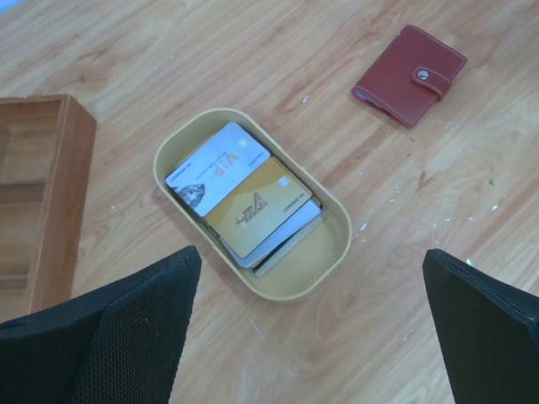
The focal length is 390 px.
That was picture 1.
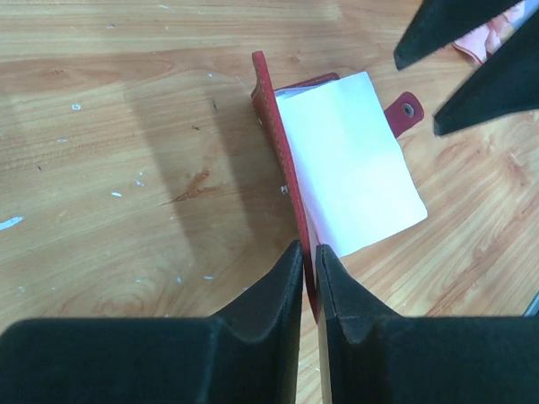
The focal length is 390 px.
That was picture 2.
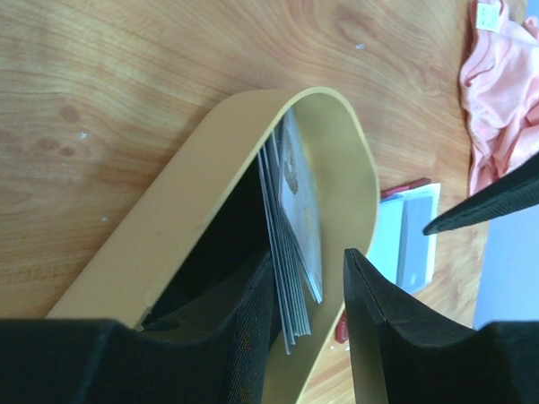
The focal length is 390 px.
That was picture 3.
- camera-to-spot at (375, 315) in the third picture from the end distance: 32.6 centimeters.
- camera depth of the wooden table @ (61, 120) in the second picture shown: 16.8 centimeters.
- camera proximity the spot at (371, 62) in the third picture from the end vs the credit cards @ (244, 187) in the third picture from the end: The credit cards @ (244, 187) in the third picture from the end.
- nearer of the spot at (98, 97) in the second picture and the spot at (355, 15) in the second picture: The spot at (98, 97) in the second picture.
